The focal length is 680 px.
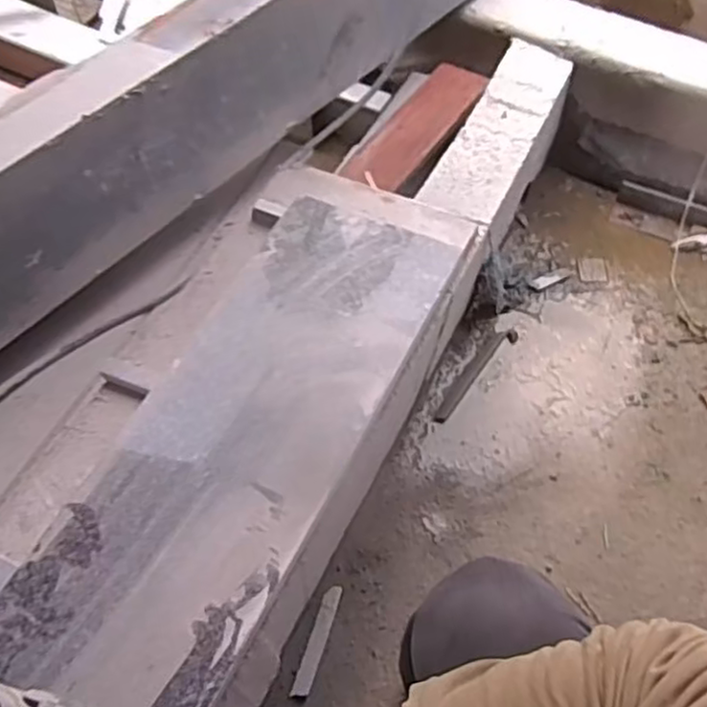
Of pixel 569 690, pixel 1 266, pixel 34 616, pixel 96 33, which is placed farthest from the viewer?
pixel 96 33

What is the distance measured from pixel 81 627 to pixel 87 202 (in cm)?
46.2

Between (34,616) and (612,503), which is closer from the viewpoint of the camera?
(34,616)

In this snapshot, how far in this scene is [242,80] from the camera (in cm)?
89.5

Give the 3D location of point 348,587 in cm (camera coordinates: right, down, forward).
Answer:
(-0.5, 31.3, 85.9)

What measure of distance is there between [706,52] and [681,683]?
1.059 meters

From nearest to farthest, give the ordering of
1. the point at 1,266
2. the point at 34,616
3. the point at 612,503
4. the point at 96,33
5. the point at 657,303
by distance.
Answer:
the point at 34,616 < the point at 1,266 < the point at 612,503 < the point at 657,303 < the point at 96,33

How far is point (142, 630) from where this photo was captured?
0.577m

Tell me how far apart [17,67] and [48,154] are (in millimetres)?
782

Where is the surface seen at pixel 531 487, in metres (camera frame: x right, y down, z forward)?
(0.256, 0.199, 0.947)

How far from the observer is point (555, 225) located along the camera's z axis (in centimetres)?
124.5

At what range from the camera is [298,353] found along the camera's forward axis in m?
0.742

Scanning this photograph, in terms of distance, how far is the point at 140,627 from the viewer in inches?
22.80

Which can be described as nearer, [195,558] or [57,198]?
[195,558]

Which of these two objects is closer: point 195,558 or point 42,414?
point 195,558

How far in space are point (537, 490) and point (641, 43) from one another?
2.360 ft

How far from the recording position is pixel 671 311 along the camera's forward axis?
3.686 feet

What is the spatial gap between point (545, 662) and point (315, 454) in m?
0.361

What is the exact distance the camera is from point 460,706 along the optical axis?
333mm

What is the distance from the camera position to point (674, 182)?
1.195m

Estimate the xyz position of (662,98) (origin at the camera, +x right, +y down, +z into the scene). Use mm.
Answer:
(495, -391, 1128)

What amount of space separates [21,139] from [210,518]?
1.405ft

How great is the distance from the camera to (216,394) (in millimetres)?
714
